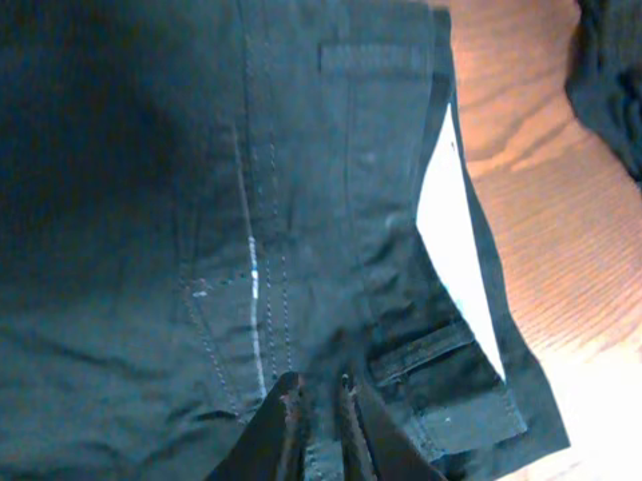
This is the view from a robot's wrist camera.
Input: Is point x=55, y=51 more in the foreground than point x=586, y=303?
Output: Yes
Input: Distance of point x=602, y=290 from the lens?
Output: Roughly 35.5 cm
Input: quick check: point x=290, y=326 or point x=562, y=345 closer to cam?
Output: Point x=290, y=326
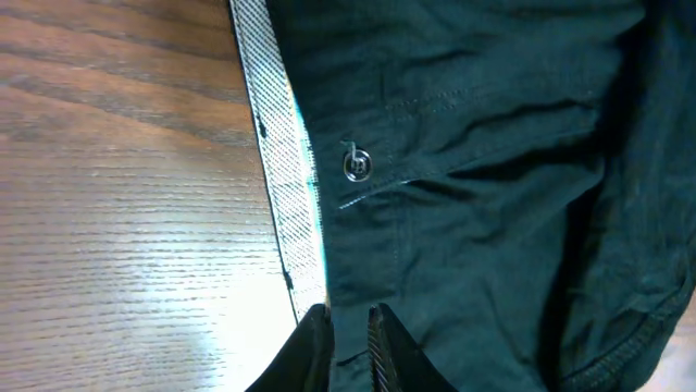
Input: Is point x=58, y=327 more in the foreground than point x=459, y=225?
Output: Yes
Input: Distance of point x=429, y=76 from the lens?
Output: Roughly 18.3 cm
Input: quick check: point x=529, y=323 or point x=166, y=234 closer to cam?
Output: Point x=166, y=234
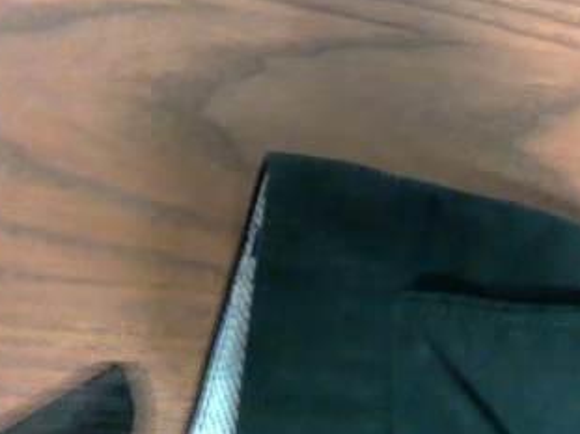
Input: Distance of point x=424, y=30 from the lens?
Output: Roughly 22.3 cm
